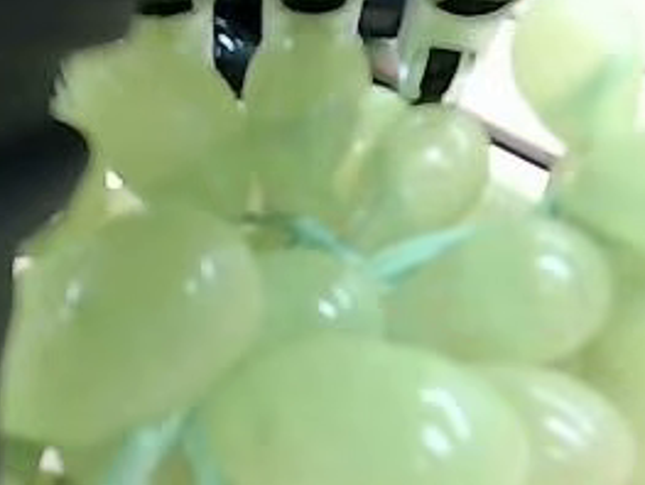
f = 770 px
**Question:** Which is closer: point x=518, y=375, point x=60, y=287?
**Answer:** point x=60, y=287

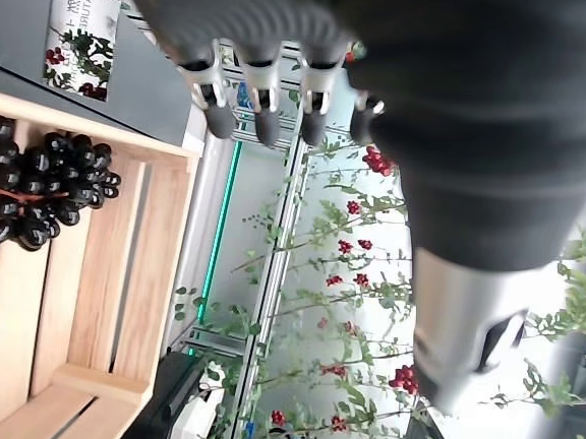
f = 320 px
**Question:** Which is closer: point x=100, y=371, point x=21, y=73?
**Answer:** point x=21, y=73

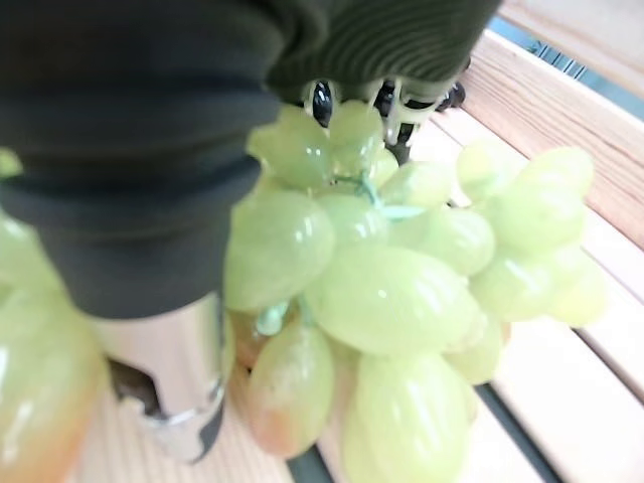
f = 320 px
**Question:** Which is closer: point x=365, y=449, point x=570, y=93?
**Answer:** point x=365, y=449

